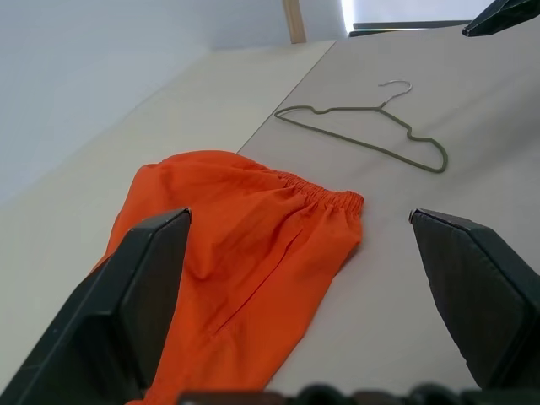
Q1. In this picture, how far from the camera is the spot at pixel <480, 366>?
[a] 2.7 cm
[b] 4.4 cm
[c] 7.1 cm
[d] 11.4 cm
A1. c

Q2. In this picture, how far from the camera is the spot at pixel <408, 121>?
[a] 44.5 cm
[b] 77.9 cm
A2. a

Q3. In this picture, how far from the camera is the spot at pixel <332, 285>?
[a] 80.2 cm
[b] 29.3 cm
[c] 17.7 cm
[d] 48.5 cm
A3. b

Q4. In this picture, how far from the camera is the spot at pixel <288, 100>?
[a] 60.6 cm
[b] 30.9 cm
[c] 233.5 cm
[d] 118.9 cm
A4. a

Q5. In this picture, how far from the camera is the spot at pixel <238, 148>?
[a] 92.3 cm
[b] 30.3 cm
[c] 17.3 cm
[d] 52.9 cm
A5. d

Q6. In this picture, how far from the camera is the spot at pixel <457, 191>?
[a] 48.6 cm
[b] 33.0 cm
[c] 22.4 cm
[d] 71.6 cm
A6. b

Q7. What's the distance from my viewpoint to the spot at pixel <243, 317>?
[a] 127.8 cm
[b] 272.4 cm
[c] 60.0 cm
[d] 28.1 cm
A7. d

